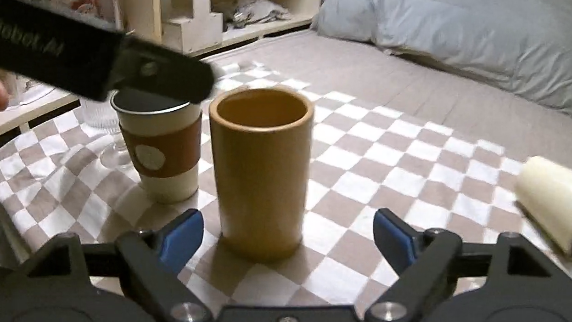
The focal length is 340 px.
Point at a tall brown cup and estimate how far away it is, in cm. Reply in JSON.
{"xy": [249, 182], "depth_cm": 22.2}
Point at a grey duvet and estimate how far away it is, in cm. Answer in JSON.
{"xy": [514, 31], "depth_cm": 83.3}
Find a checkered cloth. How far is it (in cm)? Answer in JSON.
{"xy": [374, 157], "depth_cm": 39.6}
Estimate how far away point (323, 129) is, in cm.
44.9
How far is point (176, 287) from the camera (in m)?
0.06
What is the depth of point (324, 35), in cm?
110.0
